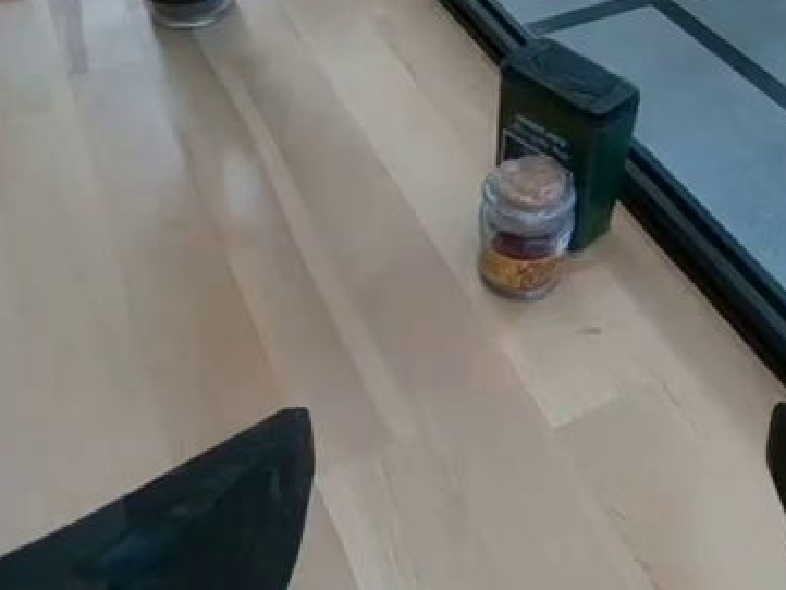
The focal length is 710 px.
Tip to tip, the small jar at pixel 527,188 measures about 6 cm.
Measured point to point, the small jar at pixel 527,188 and the dark green blocky tin at pixel 567,109 are 4 cm apart.
